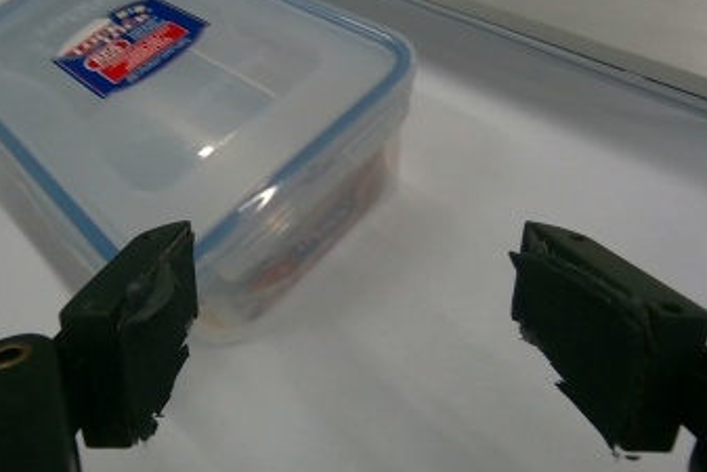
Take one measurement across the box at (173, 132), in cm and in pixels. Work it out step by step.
True size: about 13.1 cm
Endpoints: (47, 223), (342, 11)
Size in the image = sqrt((342 - 47)^2 + (223 - 11)^2) = 363 px
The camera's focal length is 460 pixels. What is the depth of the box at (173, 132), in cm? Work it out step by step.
Distance = focal length * true size / size in the image = 460 * 13.1 / 363 = 16.6 cm
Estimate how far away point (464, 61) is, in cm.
24.6
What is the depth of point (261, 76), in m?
0.165
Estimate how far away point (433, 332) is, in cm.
17.0
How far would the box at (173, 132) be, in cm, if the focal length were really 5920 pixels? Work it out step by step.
Distance = focal length * true size / size in the image = 5920 * 13.1 / 363 = 213.6 cm
